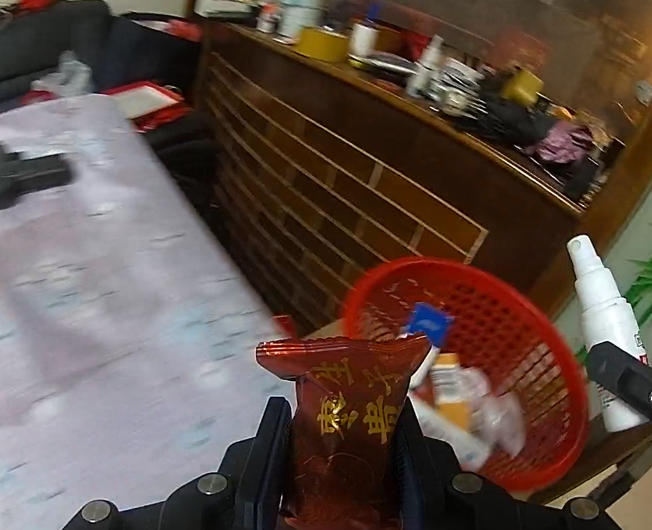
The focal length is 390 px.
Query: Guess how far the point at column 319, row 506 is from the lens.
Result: The distance from the camera to the point at column 319, row 506 is 78 mm.
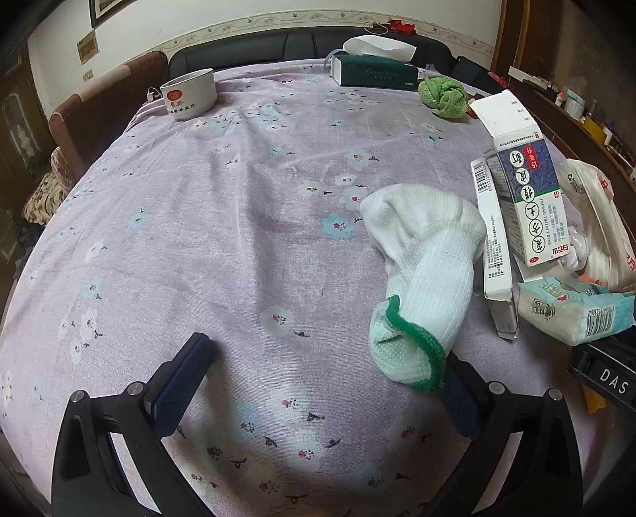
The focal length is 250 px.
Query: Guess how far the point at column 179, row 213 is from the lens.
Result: The distance from the camera to the point at column 179, row 213 is 164 mm.
